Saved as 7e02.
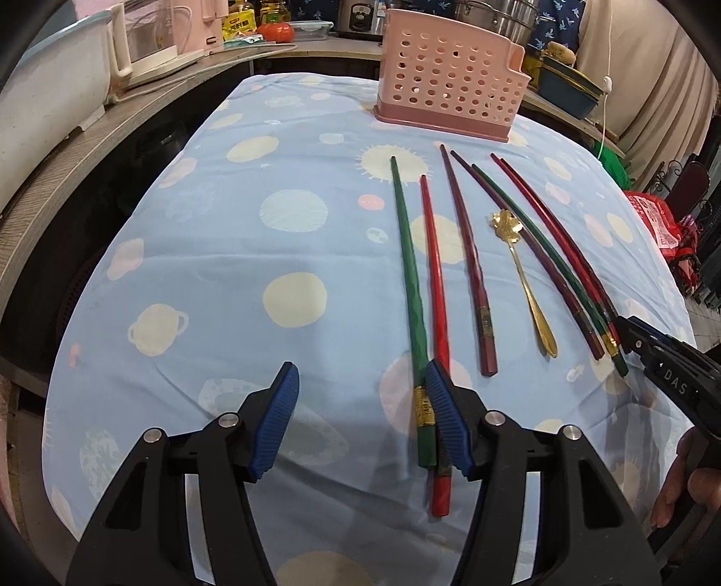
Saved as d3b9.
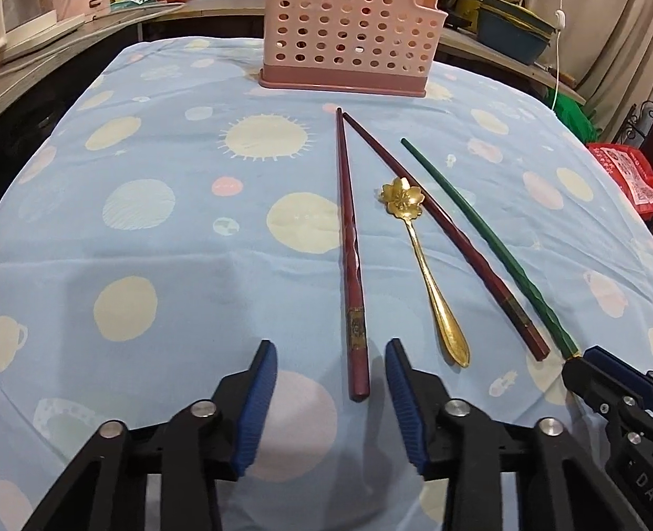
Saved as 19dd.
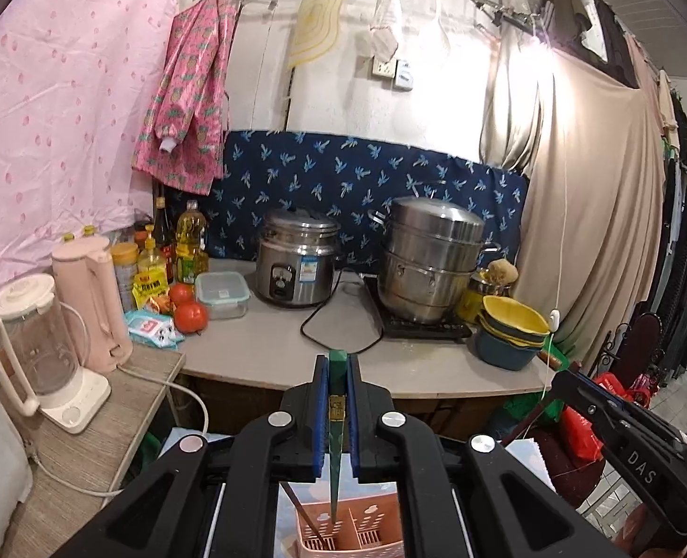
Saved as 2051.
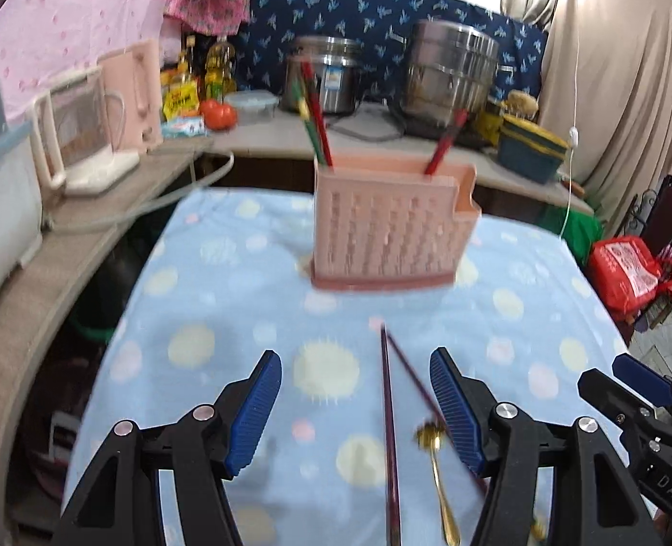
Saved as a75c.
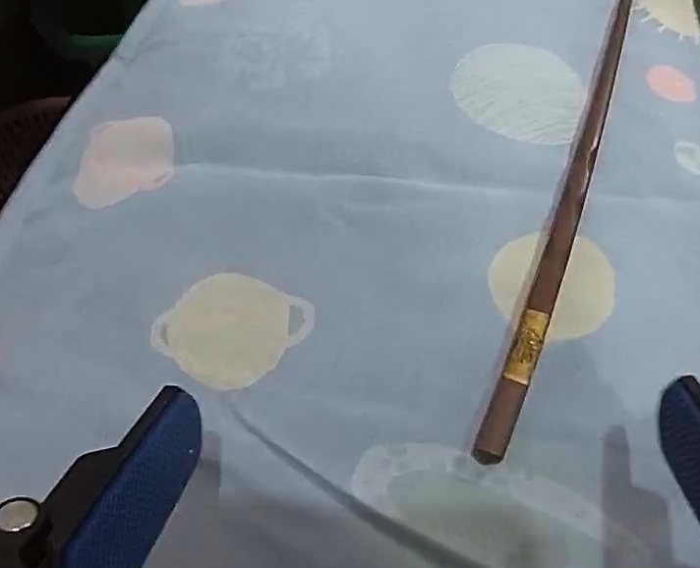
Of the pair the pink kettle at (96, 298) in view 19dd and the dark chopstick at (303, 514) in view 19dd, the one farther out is the pink kettle.
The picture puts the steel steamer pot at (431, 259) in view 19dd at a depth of 71 centimetres.
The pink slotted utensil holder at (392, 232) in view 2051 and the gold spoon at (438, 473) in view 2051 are 23 centimetres apart.
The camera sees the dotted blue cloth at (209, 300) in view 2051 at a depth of 32 centimetres.
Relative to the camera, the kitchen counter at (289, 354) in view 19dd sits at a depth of 65 centimetres.
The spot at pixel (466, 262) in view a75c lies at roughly 16 centimetres from the camera.
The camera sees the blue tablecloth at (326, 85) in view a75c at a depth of 20 centimetres.
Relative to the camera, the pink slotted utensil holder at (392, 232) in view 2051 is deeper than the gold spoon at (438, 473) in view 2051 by 10 centimetres.
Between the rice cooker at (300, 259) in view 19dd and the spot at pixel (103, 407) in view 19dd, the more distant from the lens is the rice cooker at (300, 259) in view 19dd.
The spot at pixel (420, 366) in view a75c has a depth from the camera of 15 centimetres.
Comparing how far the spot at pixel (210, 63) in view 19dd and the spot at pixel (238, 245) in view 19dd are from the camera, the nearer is the spot at pixel (210, 63) in view 19dd.
